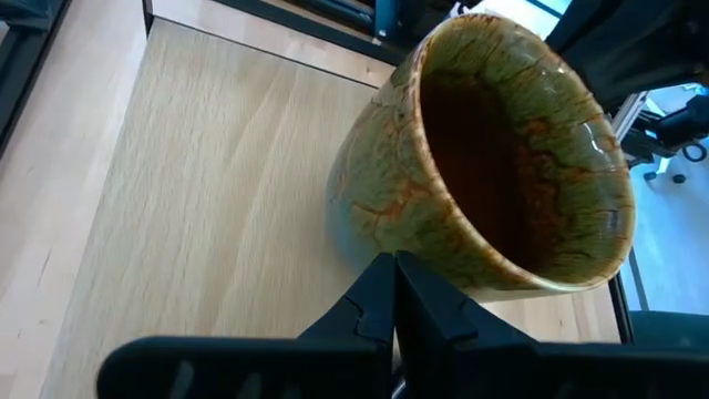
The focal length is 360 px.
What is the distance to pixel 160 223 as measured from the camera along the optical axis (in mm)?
168

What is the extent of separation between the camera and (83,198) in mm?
282

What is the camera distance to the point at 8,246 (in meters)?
0.252

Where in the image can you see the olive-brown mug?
[486, 166]

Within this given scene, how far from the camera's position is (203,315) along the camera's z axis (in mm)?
163

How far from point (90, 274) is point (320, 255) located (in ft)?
0.344

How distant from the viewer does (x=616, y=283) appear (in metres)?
0.535

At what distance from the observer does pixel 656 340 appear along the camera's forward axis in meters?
0.502

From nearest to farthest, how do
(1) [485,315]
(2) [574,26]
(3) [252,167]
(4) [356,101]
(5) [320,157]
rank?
(1) [485,315]
(2) [574,26]
(3) [252,167]
(5) [320,157]
(4) [356,101]

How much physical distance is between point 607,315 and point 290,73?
1.799ft

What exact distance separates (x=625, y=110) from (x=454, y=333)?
2.235ft

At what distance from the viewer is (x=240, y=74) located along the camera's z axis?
20.9 centimetres

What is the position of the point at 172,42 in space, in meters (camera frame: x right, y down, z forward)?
(-0.103, -0.089, 0.197)

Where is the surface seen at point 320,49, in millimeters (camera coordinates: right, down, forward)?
(-46, -190, 442)

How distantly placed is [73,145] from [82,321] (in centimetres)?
21.3

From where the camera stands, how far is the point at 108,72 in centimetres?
32.0

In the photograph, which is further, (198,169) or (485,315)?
(198,169)

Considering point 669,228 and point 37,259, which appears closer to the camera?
point 37,259
